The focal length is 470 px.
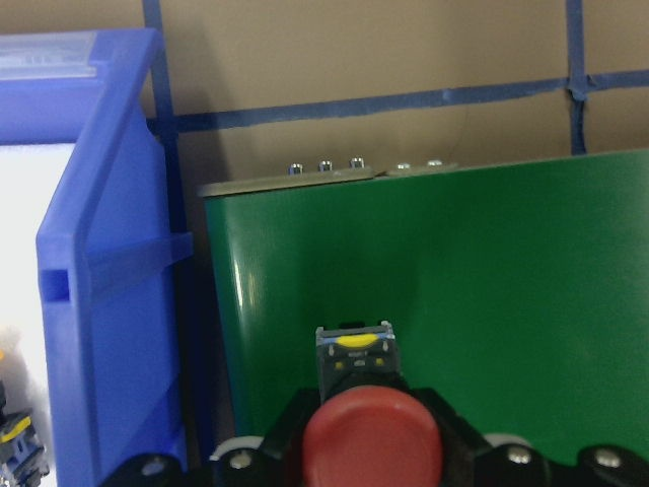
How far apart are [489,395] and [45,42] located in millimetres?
269

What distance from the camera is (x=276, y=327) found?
21.6cm

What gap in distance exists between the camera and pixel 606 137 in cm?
28.4

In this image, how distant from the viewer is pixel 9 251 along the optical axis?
252 mm

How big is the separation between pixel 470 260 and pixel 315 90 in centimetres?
13.6

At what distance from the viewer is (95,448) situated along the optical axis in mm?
153

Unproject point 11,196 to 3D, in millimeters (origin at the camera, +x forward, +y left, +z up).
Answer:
(250, 168, 26)

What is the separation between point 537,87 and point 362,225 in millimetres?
154

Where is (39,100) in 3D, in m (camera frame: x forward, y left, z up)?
(0.219, 0.134, 0.067)

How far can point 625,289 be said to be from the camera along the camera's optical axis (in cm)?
22.0

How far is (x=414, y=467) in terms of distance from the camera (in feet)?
0.425

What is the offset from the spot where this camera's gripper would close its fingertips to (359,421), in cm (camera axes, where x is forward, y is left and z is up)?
(-2.9, 0.3, 0.8)

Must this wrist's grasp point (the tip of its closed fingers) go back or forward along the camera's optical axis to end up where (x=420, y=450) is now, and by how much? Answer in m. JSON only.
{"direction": "back", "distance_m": 0.030}

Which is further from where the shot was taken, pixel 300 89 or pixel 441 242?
pixel 300 89

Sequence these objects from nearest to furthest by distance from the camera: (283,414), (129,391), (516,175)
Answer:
(283,414) → (129,391) → (516,175)

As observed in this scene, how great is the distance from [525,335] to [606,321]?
0.039 m

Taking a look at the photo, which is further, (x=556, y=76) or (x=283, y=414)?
(x=556, y=76)

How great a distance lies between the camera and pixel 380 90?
27.9 centimetres

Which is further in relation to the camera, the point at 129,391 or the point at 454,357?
the point at 454,357

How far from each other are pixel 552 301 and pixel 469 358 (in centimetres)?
4.7

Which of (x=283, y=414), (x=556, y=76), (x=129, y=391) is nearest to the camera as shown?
(x=283, y=414)

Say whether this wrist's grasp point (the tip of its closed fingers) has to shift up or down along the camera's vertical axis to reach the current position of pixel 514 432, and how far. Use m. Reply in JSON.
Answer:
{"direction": "down", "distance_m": 0.031}

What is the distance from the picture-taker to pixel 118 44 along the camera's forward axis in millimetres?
218

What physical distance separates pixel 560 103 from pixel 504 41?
0.165 ft

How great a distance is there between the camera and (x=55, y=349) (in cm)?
14.6

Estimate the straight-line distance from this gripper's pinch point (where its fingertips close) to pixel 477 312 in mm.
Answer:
86

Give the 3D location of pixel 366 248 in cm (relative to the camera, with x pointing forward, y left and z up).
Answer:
(21.5, -1.8, -0.1)
